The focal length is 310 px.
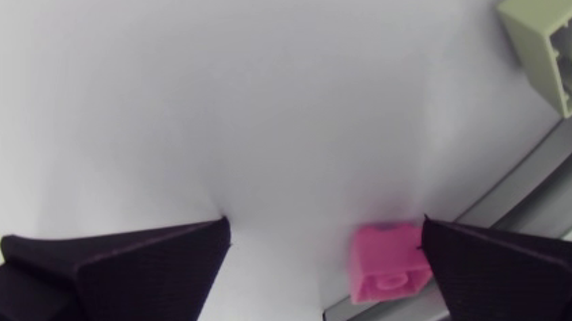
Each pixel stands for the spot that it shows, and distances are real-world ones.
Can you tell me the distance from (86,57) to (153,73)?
0.02 m

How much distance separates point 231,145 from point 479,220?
0.346 feet

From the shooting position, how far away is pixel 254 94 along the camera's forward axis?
3.22 inches

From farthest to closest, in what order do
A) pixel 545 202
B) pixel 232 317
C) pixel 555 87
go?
pixel 232 317 > pixel 545 202 > pixel 555 87

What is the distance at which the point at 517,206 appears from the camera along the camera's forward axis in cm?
9.6

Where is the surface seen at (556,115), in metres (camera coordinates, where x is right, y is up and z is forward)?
(0.104, 0.016, 0.084)

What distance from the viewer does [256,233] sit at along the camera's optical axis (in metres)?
0.12

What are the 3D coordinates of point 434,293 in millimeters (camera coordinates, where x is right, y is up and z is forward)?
(67, -64, 122)

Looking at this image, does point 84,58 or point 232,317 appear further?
point 232,317

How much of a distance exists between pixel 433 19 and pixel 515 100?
0.05 metres

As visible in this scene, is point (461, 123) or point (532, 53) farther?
point (461, 123)

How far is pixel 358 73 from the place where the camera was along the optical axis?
0.08m

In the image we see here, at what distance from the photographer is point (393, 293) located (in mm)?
119

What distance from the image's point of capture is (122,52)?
7.2 cm

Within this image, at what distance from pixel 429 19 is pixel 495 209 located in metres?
0.09

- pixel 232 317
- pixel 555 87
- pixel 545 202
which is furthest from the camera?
pixel 232 317

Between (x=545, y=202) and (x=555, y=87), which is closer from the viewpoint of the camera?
(x=555, y=87)

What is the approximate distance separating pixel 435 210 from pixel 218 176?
0.293 ft

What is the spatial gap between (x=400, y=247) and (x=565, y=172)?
0.07 meters

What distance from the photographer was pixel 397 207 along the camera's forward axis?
4.57 inches

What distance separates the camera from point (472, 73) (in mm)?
76

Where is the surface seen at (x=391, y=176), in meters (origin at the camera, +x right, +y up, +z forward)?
(0.037, -0.006, 0.104)

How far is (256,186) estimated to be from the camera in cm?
10.6
